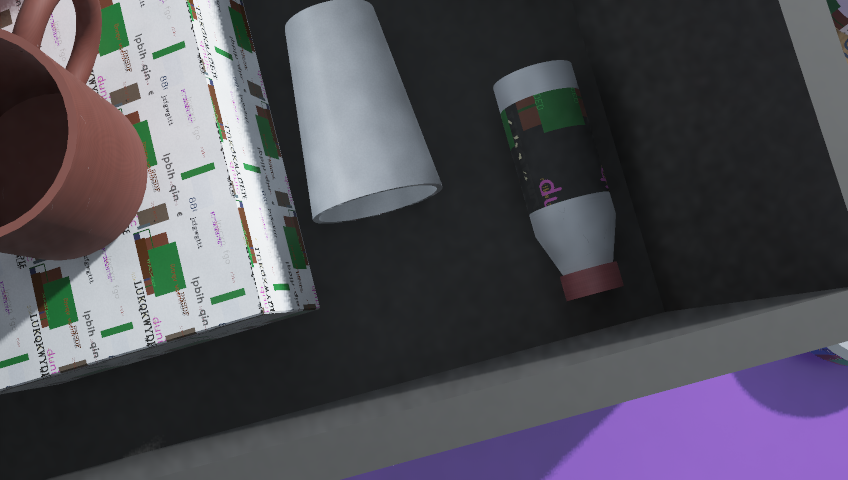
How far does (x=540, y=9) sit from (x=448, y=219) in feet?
0.42

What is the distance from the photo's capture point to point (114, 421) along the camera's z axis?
0.46 m

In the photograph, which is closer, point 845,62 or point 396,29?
point 845,62

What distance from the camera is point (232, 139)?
1.261ft

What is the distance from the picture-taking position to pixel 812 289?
0.29m

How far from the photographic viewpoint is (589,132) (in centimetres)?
44.4

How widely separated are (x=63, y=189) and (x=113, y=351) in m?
0.11

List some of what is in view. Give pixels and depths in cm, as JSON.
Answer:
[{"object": "cup", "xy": [354, 116], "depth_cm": 41.4}]

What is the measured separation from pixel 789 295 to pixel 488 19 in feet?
0.81

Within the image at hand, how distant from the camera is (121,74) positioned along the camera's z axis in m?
0.39

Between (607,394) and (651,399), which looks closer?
(607,394)

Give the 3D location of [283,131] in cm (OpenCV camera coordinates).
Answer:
(-7.7, -6.0, 47.8)

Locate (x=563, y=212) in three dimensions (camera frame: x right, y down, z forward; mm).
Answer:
(69, -14, 431)

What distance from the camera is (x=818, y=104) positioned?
258 mm

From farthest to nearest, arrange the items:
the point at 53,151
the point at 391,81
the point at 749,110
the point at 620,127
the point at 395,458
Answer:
the point at 620,127, the point at 391,81, the point at 53,151, the point at 749,110, the point at 395,458

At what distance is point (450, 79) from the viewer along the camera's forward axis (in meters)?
0.48

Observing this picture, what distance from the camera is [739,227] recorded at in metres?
0.34

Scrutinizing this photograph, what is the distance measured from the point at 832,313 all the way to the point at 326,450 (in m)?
0.15
